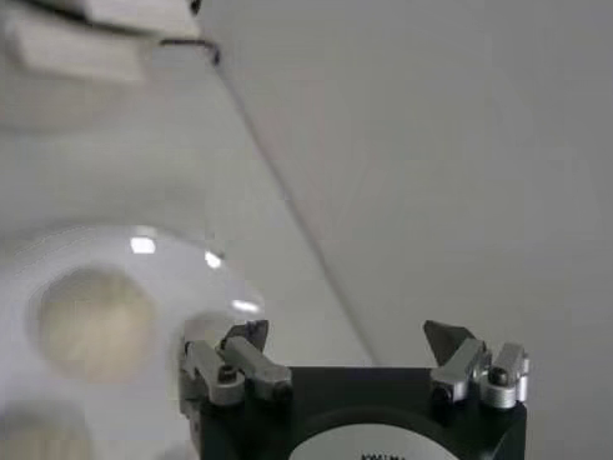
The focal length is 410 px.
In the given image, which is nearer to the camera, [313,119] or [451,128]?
[451,128]

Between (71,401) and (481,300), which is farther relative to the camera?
(481,300)

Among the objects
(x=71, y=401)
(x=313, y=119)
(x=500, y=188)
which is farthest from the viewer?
(x=313, y=119)

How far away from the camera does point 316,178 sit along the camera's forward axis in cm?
57.5

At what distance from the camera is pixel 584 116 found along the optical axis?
35.9 cm

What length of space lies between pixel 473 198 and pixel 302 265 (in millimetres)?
215

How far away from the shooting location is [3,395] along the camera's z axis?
279mm

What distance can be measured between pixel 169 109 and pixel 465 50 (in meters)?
0.330

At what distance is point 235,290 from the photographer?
16.84 inches

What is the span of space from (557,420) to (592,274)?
17.8 cm

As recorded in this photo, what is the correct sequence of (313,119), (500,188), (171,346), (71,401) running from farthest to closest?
(313,119) → (500,188) → (171,346) → (71,401)

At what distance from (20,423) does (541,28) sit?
0.523 meters

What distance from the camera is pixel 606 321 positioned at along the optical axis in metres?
0.387

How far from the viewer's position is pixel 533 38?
1.218ft

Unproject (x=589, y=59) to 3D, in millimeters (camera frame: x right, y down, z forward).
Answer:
(252, -151, 347)

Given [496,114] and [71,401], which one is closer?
[71,401]

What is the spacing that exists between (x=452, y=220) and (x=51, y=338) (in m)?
0.398

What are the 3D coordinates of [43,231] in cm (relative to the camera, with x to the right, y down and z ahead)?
(-20.3, 0.1, 32.5)

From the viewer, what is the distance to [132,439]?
0.318 meters

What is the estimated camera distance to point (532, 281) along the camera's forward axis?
1.382 feet

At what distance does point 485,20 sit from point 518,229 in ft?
0.701

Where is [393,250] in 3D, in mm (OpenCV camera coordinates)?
(113, 27, 523)

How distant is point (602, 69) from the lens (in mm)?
342
